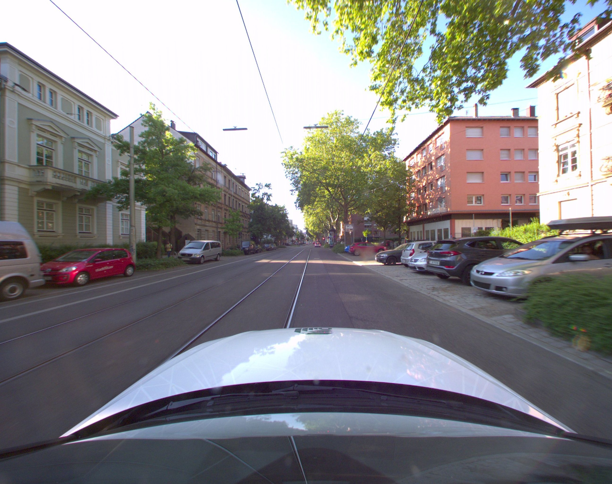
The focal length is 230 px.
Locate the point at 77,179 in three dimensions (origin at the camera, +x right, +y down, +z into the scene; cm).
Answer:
(-1467, -378, 1444)

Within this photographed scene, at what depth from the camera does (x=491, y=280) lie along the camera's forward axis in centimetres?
580

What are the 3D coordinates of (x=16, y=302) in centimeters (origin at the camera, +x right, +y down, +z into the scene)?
(-866, 180, 674)

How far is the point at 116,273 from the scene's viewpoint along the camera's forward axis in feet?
36.1

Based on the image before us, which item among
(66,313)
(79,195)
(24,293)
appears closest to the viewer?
(66,313)

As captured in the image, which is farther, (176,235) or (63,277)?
(176,235)

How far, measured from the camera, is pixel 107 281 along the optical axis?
34.3 feet

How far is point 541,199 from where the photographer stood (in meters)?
17.2

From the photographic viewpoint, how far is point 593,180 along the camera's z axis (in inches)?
539

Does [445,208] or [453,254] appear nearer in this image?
[453,254]

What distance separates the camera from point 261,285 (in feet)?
27.5

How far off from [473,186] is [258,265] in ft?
92.9

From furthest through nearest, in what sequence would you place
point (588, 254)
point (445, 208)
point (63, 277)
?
point (445, 208) → point (63, 277) → point (588, 254)

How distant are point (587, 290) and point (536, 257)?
284 centimetres

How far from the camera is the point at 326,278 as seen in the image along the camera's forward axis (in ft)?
31.3

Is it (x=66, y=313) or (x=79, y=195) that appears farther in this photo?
(x=79, y=195)

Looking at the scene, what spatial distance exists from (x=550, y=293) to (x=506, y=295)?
171 centimetres

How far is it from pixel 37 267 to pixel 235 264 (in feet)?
32.8

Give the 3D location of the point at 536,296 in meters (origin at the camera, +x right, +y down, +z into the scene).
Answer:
(3.90, 0.94, 3.95)

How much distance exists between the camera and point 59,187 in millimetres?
13653

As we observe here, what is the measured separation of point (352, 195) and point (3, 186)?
30.1 m

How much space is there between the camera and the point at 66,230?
1467 centimetres

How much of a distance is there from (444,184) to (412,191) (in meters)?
9.45
